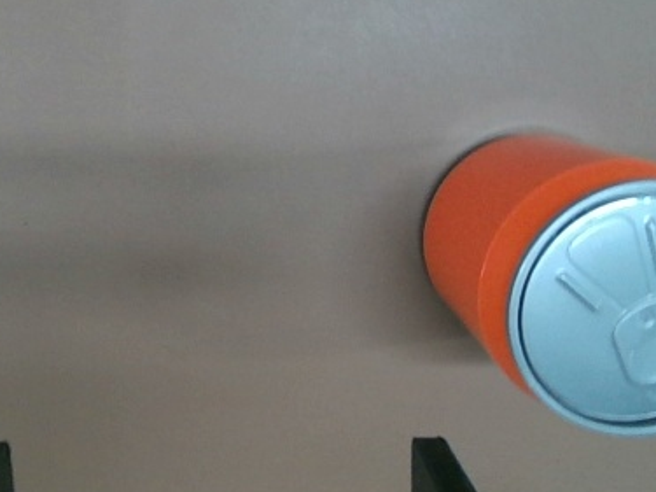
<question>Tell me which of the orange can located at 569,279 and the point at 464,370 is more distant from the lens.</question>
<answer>the point at 464,370</answer>
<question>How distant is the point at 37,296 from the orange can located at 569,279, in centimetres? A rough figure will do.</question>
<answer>46 centimetres</answer>
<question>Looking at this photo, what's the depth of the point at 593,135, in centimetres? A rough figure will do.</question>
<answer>62 centimetres</answer>
